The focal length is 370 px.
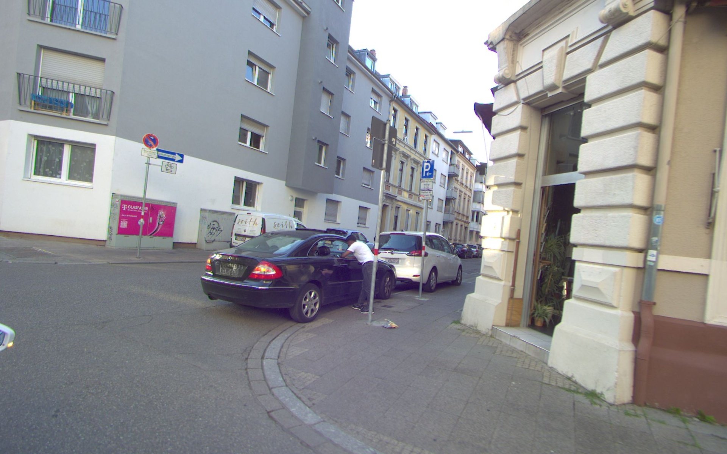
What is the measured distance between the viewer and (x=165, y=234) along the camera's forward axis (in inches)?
518

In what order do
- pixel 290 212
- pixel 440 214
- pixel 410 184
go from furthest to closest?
pixel 440 214, pixel 410 184, pixel 290 212

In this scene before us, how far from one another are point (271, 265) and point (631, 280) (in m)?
4.48

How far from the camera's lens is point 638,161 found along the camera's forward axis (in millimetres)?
3828

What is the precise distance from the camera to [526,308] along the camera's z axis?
5753 mm

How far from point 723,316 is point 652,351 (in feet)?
2.38

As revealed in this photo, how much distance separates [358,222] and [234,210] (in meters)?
11.5

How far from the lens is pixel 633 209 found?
3913 mm

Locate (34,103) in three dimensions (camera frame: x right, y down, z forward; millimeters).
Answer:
(-9845, -3826, 11121)

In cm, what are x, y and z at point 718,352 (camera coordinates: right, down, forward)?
(338, 106, 357)

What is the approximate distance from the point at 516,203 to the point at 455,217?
43598mm

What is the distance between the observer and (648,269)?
12.7 feet

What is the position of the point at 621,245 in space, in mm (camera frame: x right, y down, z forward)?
(2701, 86, 3937)

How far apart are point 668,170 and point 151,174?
14.1m

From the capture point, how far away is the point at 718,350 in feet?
11.7

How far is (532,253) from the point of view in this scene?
566 cm

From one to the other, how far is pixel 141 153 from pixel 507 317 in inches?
494

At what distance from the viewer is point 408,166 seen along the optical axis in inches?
1303

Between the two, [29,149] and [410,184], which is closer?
[29,149]

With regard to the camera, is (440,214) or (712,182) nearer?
(712,182)

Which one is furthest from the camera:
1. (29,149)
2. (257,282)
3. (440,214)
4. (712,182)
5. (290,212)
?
(440,214)

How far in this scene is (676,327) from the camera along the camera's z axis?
12.2 ft

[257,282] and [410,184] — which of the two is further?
[410,184]
